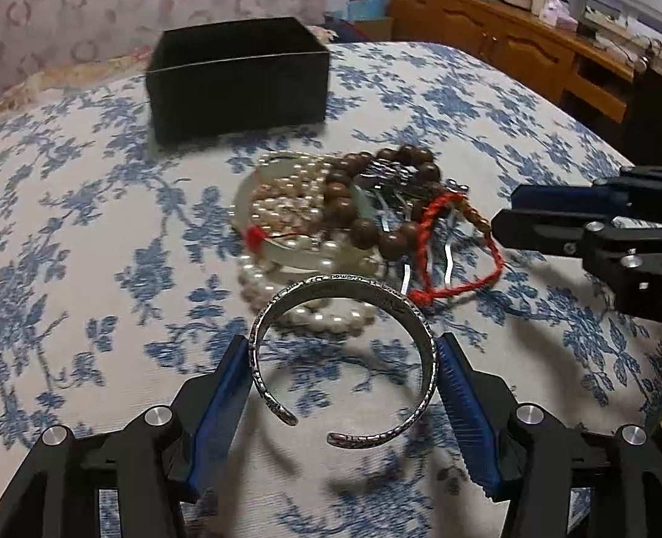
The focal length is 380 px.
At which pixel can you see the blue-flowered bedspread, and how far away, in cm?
[38, 290], 15.5 cm

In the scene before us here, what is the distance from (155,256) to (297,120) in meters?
0.149

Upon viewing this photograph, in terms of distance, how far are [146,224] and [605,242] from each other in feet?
0.719

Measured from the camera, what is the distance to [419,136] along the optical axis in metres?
0.268

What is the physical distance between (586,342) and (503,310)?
5.1 centimetres

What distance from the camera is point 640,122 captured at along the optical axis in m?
0.541

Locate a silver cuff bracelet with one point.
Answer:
[338,287]

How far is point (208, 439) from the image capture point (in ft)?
0.238

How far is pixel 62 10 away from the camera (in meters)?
1.198

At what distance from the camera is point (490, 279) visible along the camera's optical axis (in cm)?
17.6

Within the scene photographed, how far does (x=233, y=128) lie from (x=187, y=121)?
0.114ft

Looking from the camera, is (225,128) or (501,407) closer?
(501,407)

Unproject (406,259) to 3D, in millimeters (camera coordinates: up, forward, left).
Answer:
(4, 180, -36)

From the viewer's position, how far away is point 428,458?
12.3cm

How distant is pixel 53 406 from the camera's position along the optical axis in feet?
0.391

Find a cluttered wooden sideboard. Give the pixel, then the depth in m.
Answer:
(499, 32), 1.188 m

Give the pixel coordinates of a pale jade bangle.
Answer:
(283, 252)

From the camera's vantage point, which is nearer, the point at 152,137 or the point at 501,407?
the point at 501,407

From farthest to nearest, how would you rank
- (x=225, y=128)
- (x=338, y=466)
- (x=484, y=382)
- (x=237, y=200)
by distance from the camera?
(x=225, y=128)
(x=237, y=200)
(x=338, y=466)
(x=484, y=382)

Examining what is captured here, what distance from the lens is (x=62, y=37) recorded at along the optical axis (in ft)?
4.272

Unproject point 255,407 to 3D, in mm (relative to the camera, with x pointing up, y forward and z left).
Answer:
(-52, 133, 28)
